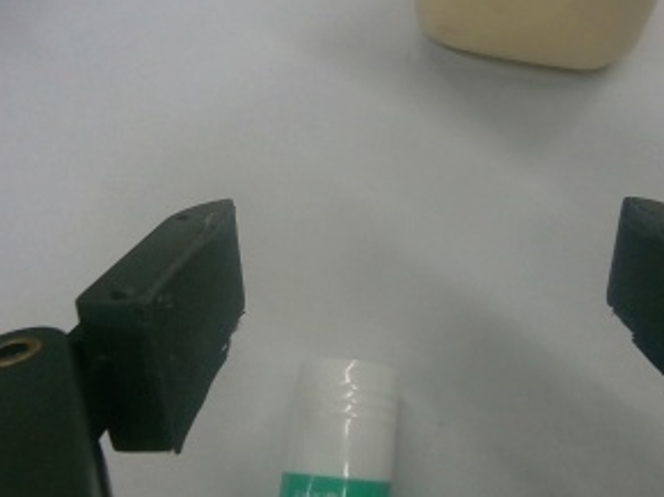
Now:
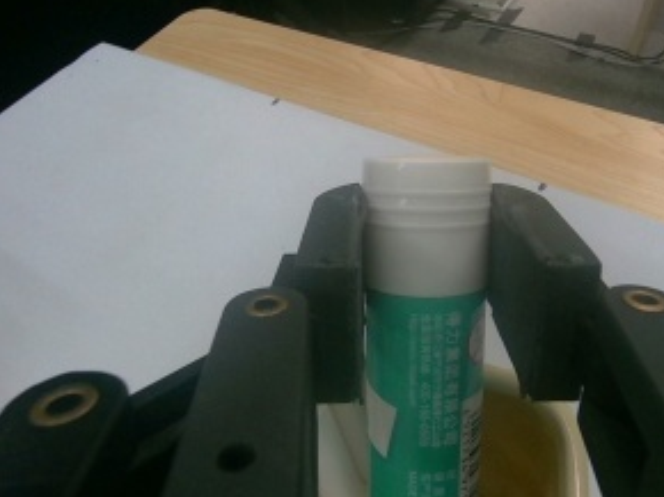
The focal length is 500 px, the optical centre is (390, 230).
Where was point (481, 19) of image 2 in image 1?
out of view
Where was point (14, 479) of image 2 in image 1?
on the gripper
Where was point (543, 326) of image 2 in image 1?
on the gripper
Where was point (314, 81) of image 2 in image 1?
out of view
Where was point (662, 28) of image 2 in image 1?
out of view
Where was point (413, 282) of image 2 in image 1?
moved
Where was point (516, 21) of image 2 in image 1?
out of view
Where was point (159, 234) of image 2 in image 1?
out of view
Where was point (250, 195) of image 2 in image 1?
out of view
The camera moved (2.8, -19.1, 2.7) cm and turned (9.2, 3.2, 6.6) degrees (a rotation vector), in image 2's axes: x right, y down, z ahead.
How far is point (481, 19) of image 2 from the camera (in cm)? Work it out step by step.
Same point in image 1: out of view, so can't triangulate
Depth by eye ≈ 157.6 cm
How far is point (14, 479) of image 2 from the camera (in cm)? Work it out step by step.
Same point in image 1: it moves with the camera, so can't triangulate
Depth by eye ≈ 4.8 cm
